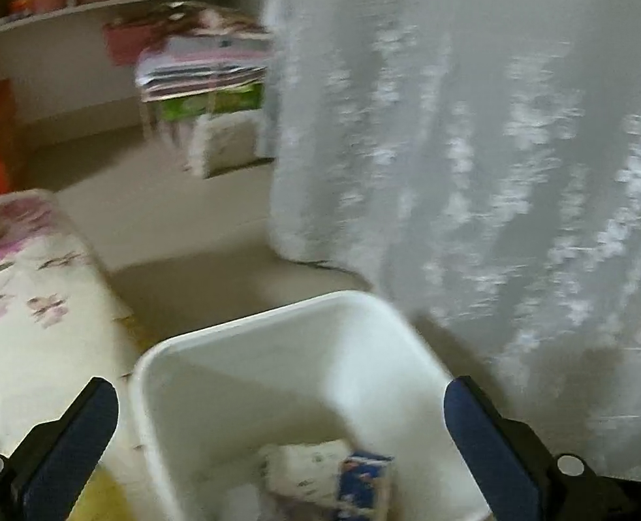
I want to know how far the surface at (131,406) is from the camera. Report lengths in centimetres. 24.7 cm.
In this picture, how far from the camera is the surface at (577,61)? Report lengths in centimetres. 25.4 cm.
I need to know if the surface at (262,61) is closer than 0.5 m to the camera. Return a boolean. False
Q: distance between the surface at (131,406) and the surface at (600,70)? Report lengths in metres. 0.458 m.
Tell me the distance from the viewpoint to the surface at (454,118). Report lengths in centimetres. 37.0 cm.
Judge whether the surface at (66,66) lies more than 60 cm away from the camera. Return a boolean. True
